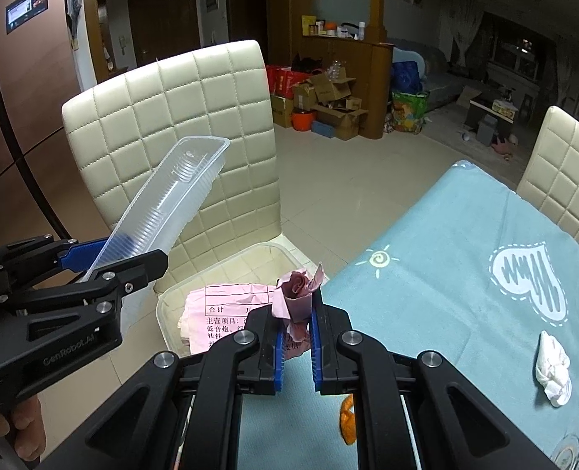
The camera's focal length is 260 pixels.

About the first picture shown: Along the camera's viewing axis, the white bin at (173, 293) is 41.7 cm out.
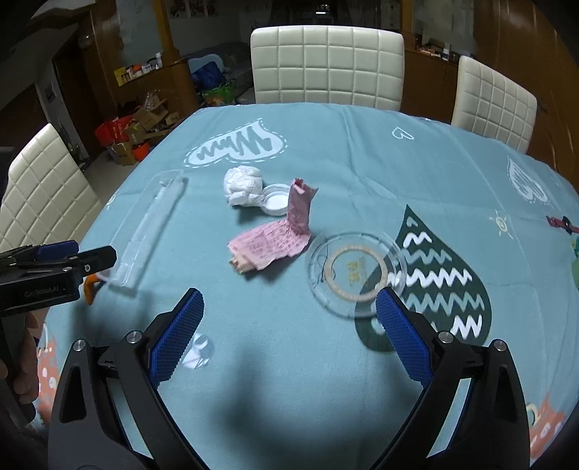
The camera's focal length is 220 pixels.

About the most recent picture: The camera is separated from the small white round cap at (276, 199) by 23.1 cm.
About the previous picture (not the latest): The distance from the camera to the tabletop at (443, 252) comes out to 27.1 cm.
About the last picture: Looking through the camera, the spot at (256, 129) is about 36.7 cm away.
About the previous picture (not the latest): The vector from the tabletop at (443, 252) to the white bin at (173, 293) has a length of 42.9 cm.
